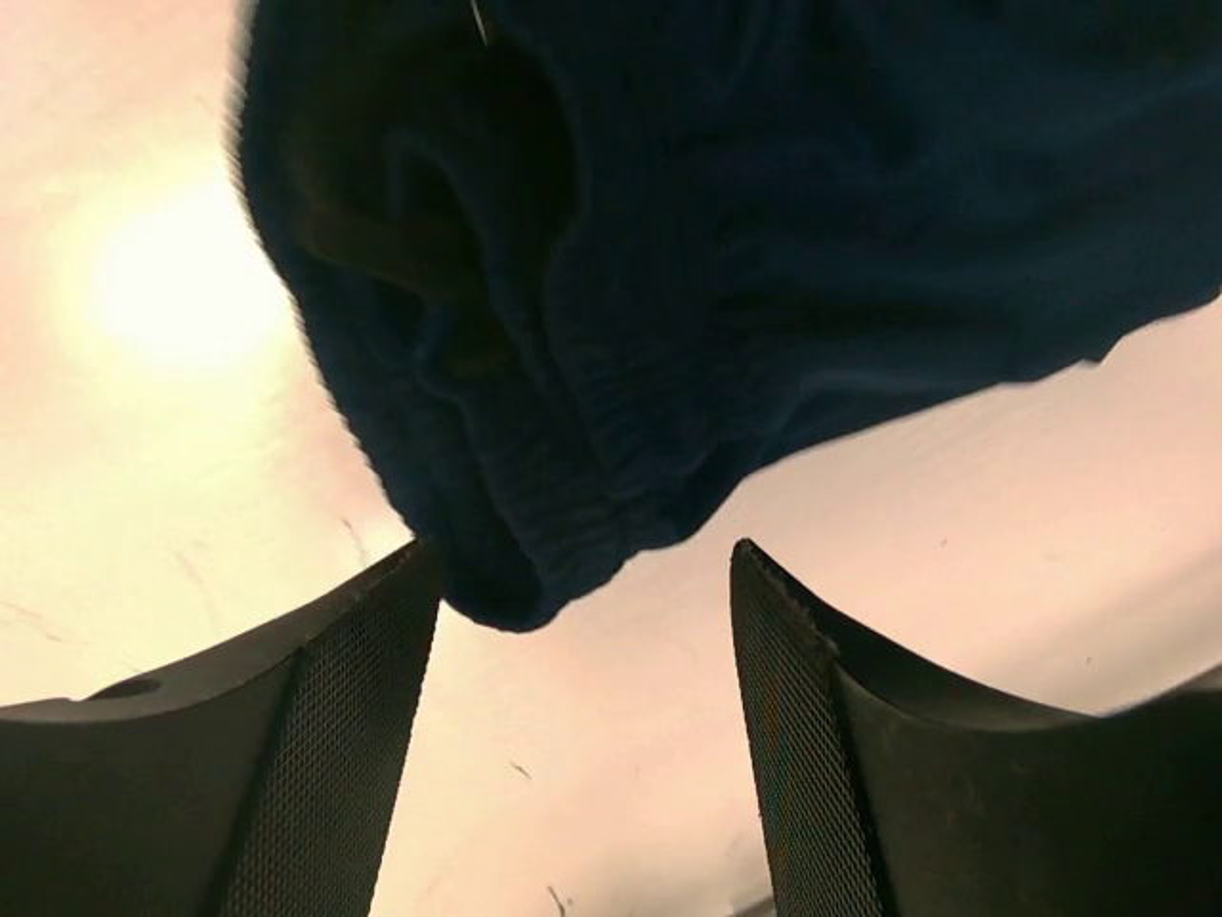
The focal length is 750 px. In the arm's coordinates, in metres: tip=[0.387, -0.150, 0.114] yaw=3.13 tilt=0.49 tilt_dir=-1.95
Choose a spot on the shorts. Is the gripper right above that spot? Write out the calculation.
Shorts: at (764, 230)
Going straight down, the gripper lands at: (549, 443)
Gap right in the image ~ 0.057 m
Gap up in the image ~ 0.054 m
Image right, in the arm's axes = (cos(yaw), sin(yaw)) = (cos(3.13), sin(3.13)) = (-1.000, 0.012)
Image up, in the arm's axes = (-sin(yaw), cos(yaw)) = (-0.012, -1.000)
Move = gap right * image right + gap up * image up = 0.057 * (-1.000, 0.012) + 0.054 * (-0.012, -1.000) = (-0.058, -0.053) m
New position = tip + move = (0.387, -0.150) + (-0.058, -0.053) = (0.329, -0.203) m
Length of the move = sqrt((-0.058)**2 + (-0.053)**2) = 0.079 m
Lined up (within 0.02 m)? 0.079 >= 0.02, so no
